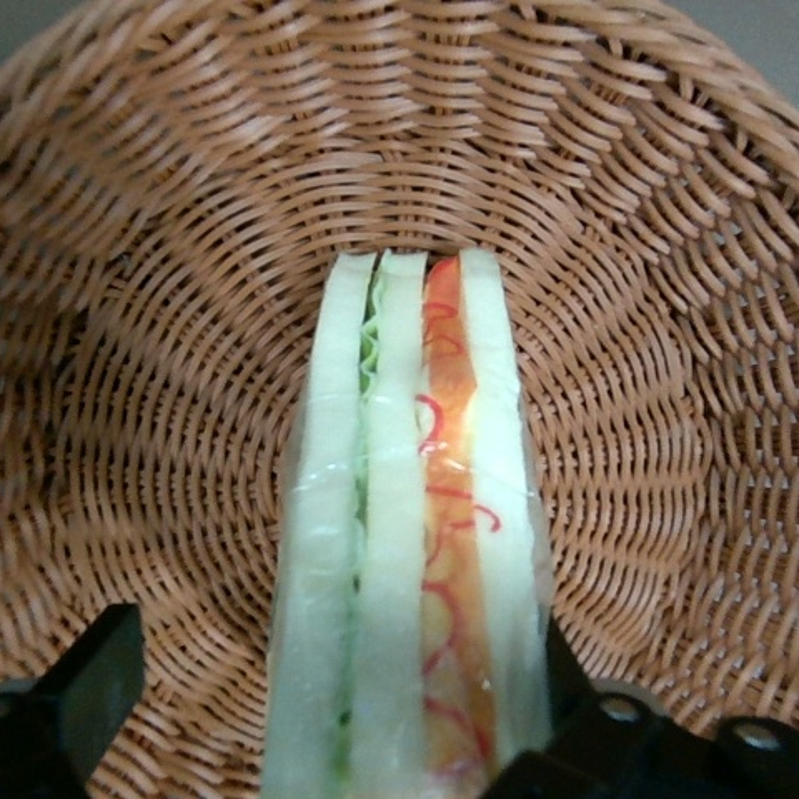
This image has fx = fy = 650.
**Question:** Point the gripper at the basket at pixel 95,367: going by the camera picture, up or down?
**Answer:** Move the hand up.

**Question:** At what distance from the camera does the basket at pixel 95,367 appear? No need to be exact.
**Answer:** Depth: 20 cm.

**Question:** For alignment with the basket at pixel 95,367, would you move the gripper left or right?
**Answer:** Confirmed: left.

